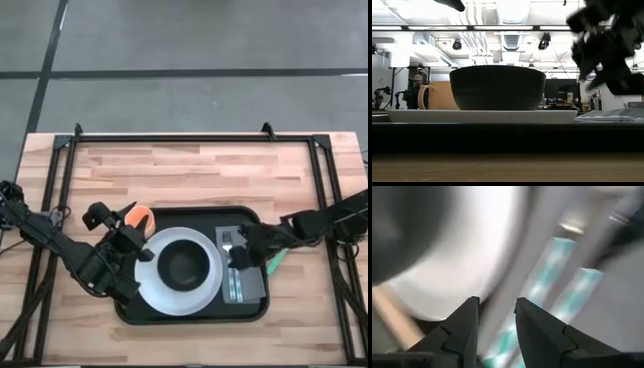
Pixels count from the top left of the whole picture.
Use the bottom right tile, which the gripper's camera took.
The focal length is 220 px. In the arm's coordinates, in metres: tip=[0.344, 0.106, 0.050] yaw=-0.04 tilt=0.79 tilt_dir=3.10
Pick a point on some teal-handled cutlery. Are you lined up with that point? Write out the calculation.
Teal-handled cutlery: at (549, 279)
Spot straight below the gripper: (544, 285)
Gap right in the image ≈ 0.003 m
Gap up in the image ≈ 0.004 m
Image right, in the arm's axes = (cos(yaw), sin(yaw)) = (cos(-0.04), sin(-0.04)) = (0.999, -0.040)
Image up, in the arm's axes = (-sin(yaw), cos(yaw)) = (0.040, 0.999)
Move = gap right × image right + gap up × image up = 0.003 × (0.999, -0.040) + 0.004 × (0.040, 0.999) = (0.003, 0.004) m
New position = tip + move = (0.344, 0.106) + (0.003, 0.004) = (0.347, 0.110) m
Distance to move = √(0.003² + 0.004²) = 0.005 m
Lined up (within 0.02 m)? 0.005 < 0.02, so yes
